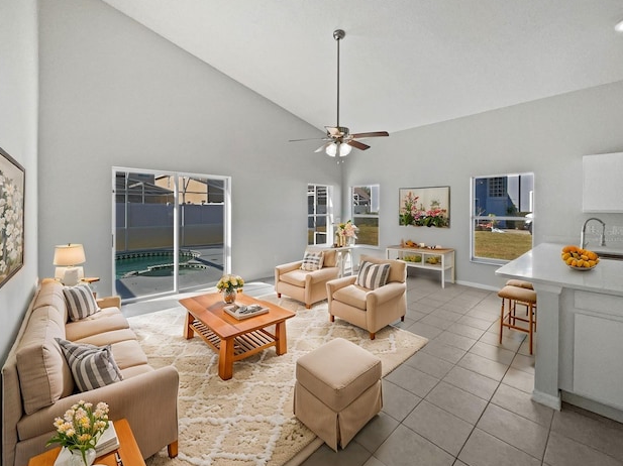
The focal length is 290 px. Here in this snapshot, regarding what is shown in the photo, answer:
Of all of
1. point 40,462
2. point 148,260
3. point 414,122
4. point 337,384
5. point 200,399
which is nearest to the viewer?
point 40,462

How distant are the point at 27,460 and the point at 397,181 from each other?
6.76 metres

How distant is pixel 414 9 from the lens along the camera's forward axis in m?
3.29

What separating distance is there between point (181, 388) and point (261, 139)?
4.90 m

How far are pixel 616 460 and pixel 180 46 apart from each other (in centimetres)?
694

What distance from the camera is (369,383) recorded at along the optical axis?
2.02 metres

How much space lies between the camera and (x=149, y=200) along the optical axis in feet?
16.7

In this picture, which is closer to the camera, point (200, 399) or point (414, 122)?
point (200, 399)

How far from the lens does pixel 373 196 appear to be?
732cm

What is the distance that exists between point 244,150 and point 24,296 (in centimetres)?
415

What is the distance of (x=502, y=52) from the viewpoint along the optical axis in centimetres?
370

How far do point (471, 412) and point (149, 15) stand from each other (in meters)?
6.31

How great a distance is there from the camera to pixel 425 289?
5470mm

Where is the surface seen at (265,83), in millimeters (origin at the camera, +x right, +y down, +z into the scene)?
(-898, -2883, 5515)

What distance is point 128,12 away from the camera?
171 inches

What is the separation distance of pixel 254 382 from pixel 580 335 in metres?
2.64

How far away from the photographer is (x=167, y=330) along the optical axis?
363cm

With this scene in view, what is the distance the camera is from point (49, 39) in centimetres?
380

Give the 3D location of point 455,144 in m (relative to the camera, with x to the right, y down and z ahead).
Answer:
(2.88, -1.76, 5.76)

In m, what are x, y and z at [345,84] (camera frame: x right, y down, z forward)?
(0.59, -2.56, 4.95)

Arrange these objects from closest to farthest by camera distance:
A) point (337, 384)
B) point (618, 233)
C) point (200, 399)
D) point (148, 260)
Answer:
1. point (337, 384)
2. point (200, 399)
3. point (618, 233)
4. point (148, 260)

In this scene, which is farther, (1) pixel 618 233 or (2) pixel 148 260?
(2) pixel 148 260

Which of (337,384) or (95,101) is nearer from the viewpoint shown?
(337,384)
